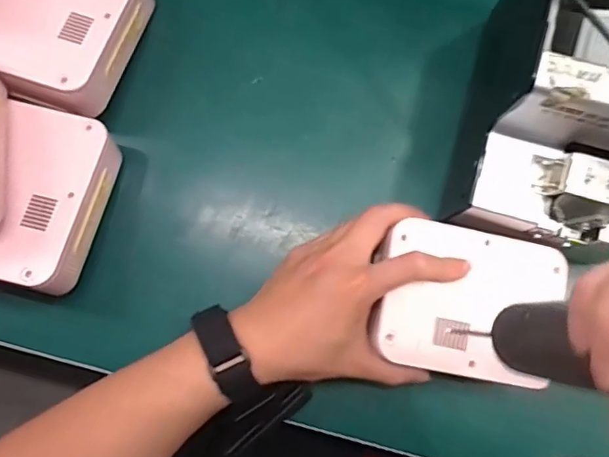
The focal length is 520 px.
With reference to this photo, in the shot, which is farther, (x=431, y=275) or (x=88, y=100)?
(x=88, y=100)

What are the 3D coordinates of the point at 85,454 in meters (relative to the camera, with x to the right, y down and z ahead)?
(-0.135, 0.140, 0.323)

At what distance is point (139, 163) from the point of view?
1.401 ft

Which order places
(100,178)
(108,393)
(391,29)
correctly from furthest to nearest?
(391,29) > (100,178) > (108,393)

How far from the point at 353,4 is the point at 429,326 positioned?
285 mm

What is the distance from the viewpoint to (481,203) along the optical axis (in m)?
0.341

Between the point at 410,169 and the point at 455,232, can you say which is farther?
the point at 410,169

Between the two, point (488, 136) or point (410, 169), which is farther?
point (410, 169)

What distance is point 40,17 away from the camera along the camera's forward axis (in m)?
0.379

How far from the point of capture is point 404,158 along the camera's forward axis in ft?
1.384

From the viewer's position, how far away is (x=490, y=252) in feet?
1.187

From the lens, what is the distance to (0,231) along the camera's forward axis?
0.352m

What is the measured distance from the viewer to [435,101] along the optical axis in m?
0.425

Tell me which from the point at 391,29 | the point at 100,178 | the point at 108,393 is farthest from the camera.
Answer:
the point at 391,29

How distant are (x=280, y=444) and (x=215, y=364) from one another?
0.174m

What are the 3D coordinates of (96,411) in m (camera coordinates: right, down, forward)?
(-0.132, 0.116, 0.331)

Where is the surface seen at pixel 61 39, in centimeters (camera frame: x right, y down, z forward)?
(-17.6, -13.7, 37.4)

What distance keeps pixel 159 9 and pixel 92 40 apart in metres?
0.081

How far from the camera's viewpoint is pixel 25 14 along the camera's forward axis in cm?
37.9

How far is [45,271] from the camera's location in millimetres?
348

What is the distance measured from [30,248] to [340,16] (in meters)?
0.311

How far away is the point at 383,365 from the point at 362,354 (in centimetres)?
1.9

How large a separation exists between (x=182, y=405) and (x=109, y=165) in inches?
7.28
